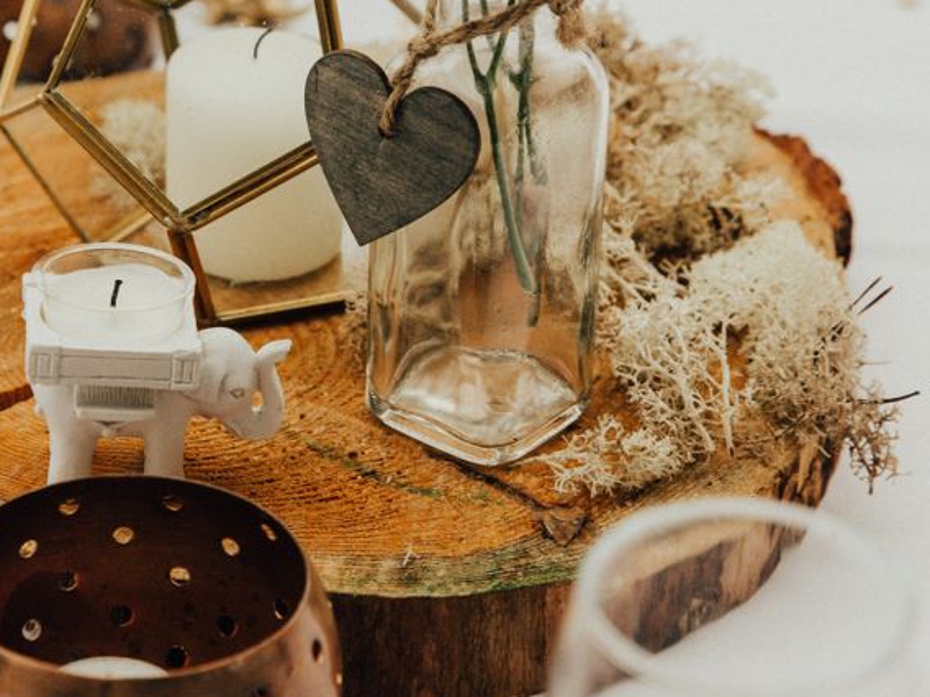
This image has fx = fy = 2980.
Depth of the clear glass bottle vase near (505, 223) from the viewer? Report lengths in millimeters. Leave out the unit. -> 806
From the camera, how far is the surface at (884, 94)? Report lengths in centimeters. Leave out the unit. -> 109.4
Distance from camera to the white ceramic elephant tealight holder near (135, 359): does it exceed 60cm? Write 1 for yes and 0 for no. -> 1
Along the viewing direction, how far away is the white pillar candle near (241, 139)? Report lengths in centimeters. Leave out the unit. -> 85.7
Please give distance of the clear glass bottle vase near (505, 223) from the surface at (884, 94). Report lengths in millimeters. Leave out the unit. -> 333
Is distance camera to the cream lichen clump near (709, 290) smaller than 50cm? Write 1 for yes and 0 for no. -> 0
